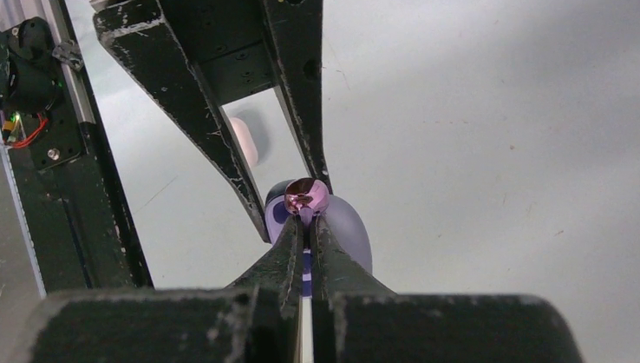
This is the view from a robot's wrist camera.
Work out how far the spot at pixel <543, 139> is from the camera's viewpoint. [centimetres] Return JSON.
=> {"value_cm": 42}
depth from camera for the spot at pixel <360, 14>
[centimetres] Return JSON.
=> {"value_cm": 45}
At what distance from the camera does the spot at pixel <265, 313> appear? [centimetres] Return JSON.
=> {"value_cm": 4}
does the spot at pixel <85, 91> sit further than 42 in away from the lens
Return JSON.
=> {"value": false}
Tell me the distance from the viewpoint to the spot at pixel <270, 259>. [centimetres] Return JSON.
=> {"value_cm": 10}
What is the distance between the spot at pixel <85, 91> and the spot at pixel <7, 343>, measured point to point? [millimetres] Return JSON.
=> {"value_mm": 342}
